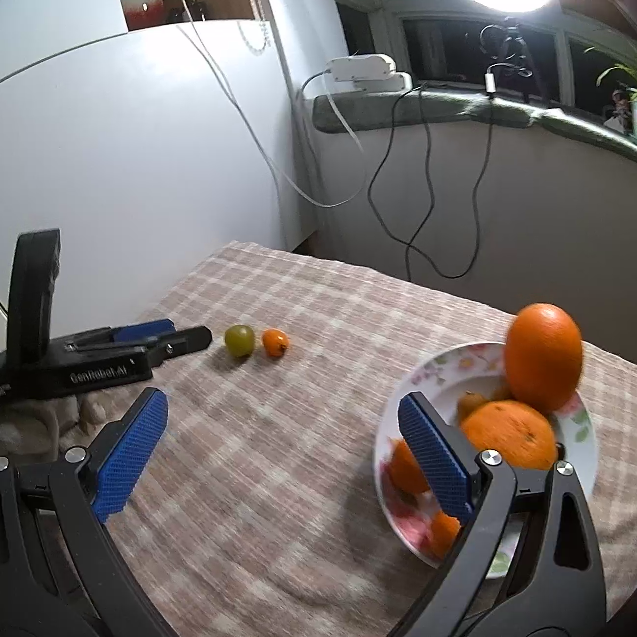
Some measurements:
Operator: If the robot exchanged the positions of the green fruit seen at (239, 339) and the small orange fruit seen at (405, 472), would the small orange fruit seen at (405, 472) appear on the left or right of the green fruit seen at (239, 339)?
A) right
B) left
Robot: B)
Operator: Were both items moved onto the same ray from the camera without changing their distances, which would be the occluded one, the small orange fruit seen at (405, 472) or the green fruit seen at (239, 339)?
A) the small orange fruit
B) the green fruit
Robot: B)
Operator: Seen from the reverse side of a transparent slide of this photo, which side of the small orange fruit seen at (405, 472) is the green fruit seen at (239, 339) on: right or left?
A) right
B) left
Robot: A)
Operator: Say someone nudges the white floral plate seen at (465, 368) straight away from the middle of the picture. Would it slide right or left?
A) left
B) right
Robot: B)
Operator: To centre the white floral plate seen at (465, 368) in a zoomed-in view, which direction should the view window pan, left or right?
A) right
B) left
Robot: A)
